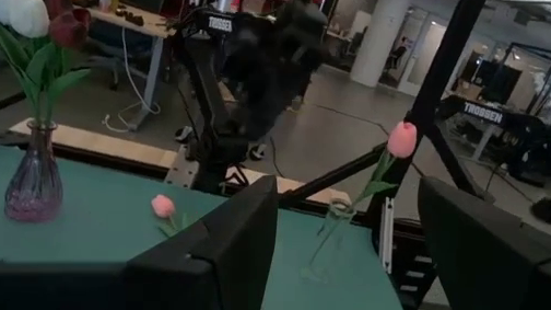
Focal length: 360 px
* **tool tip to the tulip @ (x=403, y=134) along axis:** 328 millimeters
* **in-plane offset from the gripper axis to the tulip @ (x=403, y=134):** right 95 millimeters, then down 100 millimeters
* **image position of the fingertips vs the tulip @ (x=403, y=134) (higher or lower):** lower
